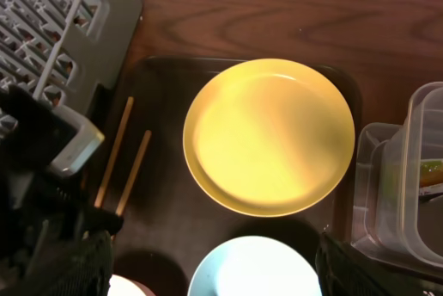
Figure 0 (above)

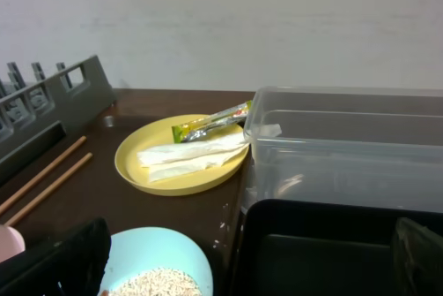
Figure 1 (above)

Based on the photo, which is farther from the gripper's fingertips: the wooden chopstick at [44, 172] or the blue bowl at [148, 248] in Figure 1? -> wooden chopstick
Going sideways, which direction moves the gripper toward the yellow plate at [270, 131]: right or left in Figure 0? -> right
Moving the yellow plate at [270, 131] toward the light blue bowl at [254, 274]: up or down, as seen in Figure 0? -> down
